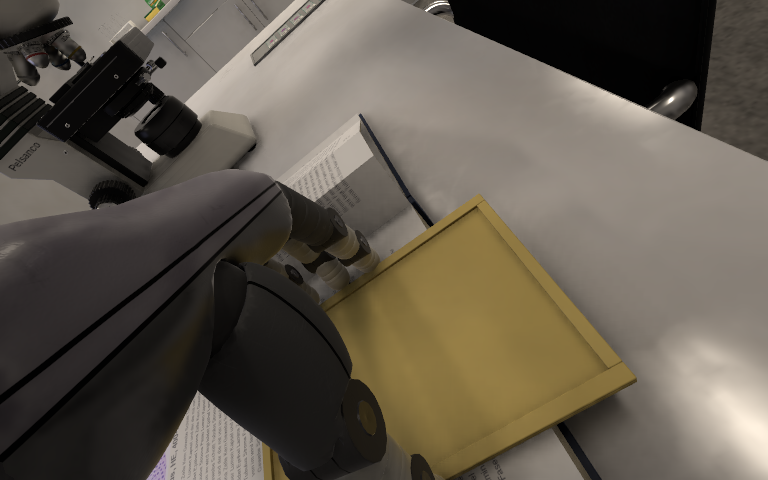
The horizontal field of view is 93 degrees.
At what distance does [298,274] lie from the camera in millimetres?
202

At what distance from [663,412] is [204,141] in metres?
0.528

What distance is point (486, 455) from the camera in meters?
0.125

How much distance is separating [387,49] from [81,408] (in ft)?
1.542

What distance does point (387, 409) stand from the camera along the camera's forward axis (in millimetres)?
155

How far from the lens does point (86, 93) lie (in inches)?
14.99

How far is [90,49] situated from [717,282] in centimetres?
354.5

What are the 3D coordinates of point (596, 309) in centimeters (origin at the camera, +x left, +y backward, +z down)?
(-9.3, -16.0, 3.0)

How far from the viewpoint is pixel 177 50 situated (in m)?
2.242

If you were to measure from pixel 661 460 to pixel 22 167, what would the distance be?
610 millimetres

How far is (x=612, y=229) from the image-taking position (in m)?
0.175

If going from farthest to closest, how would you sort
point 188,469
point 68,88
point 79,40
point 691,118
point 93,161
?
point 79,40, point 93,161, point 68,88, point 691,118, point 188,469

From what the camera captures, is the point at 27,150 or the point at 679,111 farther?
the point at 27,150

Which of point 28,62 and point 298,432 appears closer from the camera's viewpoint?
point 298,432

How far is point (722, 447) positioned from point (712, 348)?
0.032 meters

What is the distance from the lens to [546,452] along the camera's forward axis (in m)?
0.121

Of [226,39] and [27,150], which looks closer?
[27,150]

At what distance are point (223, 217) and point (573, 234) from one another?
16.6 centimetres

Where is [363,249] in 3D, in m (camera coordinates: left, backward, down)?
(0.010, -0.182, 0.005)

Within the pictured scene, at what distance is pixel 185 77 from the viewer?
2342 millimetres

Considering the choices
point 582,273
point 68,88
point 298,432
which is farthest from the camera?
point 68,88

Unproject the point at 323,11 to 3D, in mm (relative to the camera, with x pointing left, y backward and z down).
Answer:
(118, -711, -444)

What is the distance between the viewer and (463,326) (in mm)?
156
